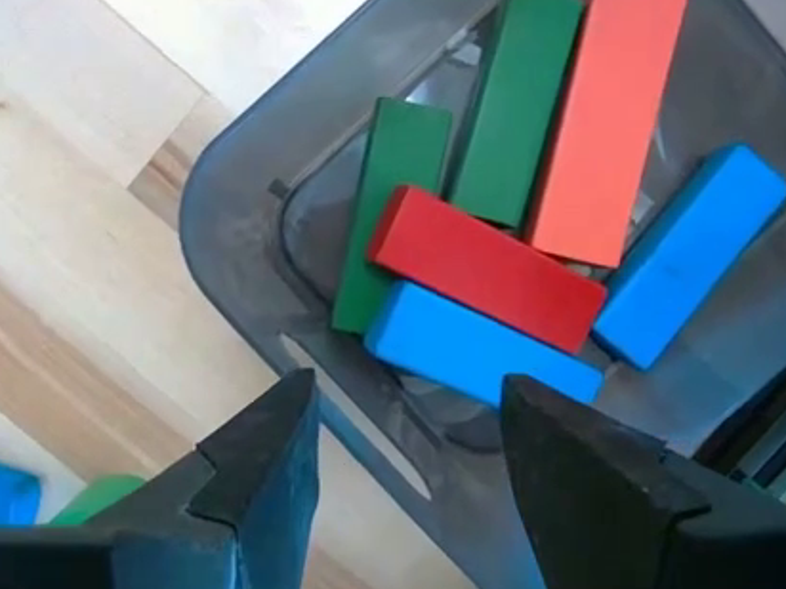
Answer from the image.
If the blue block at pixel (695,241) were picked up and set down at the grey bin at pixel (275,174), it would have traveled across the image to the left.
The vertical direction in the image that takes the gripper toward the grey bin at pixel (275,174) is up.
